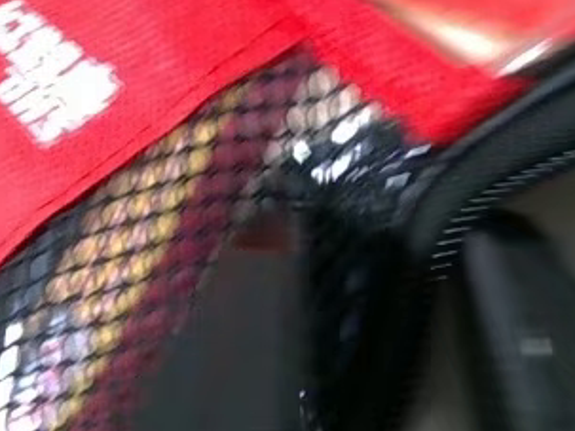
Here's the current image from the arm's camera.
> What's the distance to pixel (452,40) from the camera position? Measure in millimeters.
I'd say 87 millimeters.
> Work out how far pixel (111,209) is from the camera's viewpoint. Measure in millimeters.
Maybe 111 millimeters.
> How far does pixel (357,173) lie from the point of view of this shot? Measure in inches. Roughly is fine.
Roughly 4 inches.
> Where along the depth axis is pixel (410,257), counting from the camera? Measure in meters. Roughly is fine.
I'd estimate 0.09 meters.
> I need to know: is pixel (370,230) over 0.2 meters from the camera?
no
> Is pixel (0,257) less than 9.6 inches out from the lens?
yes
